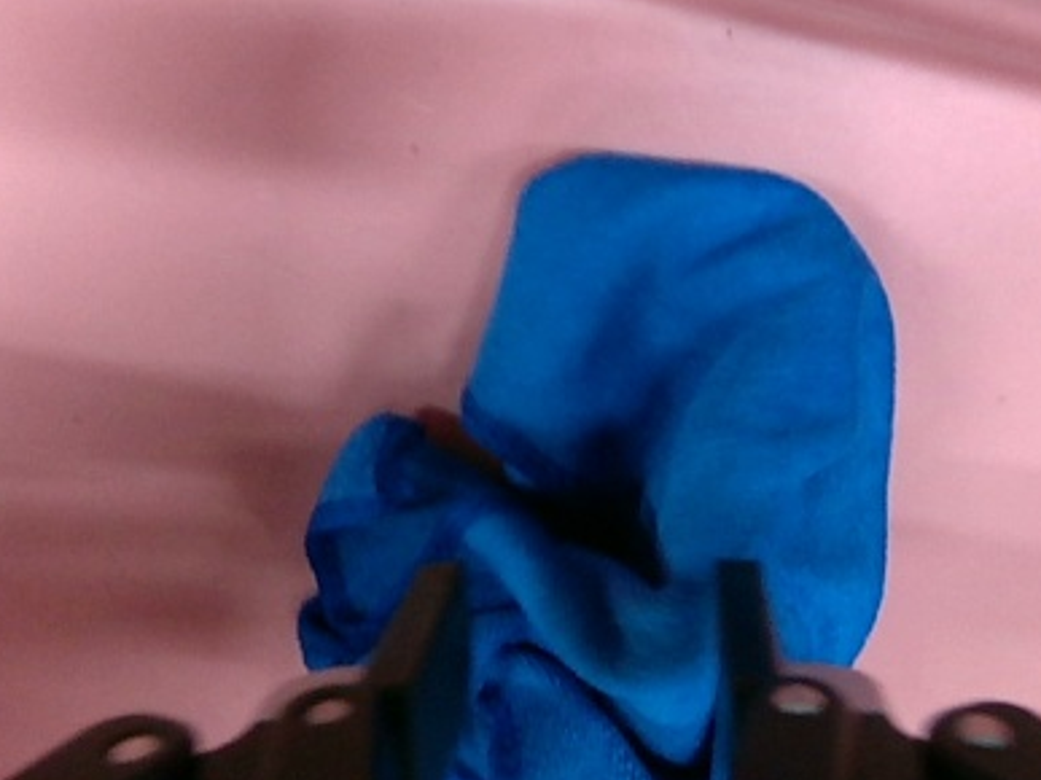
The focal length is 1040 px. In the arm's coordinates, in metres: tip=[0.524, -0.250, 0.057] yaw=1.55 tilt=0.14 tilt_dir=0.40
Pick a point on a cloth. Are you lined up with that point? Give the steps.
Cloth: pixel (679, 402)
Spot straight below the gripper: (587, 505)
Offset right in the picture ≈ 0.019 m
Offset up in the picture ≈ 0.017 m
Picture right, in the arm's axes = (cos(yaw), sin(yaw)) = (cos(1.55), sin(1.55)) = (0.021, 1.000)
Picture up, in the arm's axes = (-sin(yaw), cos(yaw)) = (-1.000, 0.021)
Move = offset right × picture right + offset up × picture up = 0.019 × (0.021, 1.000) + 0.017 × (-1.000, 0.021) = (-0.017, 0.019) m
New position = tip + move = (0.524, -0.250) + (-0.017, 0.019) = (0.507, -0.231) m
Distance to move = √((-0.017)² + 0.019²) = 0.025 m
Lined up (within 0.02 m)? 0.025 ≥ 0.02, so no
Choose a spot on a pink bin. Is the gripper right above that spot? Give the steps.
Pink bin: pixel (200, 33)
Spot straight below the gripper: (587, 505)
Offset right in the picture ≈ -0.070 m
Offset up in the picture ≈ 0.089 m
Picture right, in the arm's axes = (cos(yaw), sin(yaw)) = (cos(1.55), sin(1.55)) = (0.021, 1.000)
Picture up, in the arm's axes = (-sin(yaw), cos(yaw)) = (-1.000, 0.021)
Move = offset right × picture right + offset up × picture up = -0.070 × (0.021, 1.000) + 0.089 × (-1.000, 0.021) = (-0.090, -0.068) m
New position = tip + move = (0.524, -0.250) + (-0.090, -0.068) = (0.434, -0.318) m
Distance to move = √((-0.090)² + (-0.068)²) = 0.113 m
Lined up (within 0.02 m)? 0.113 ≥ 0.02, so no
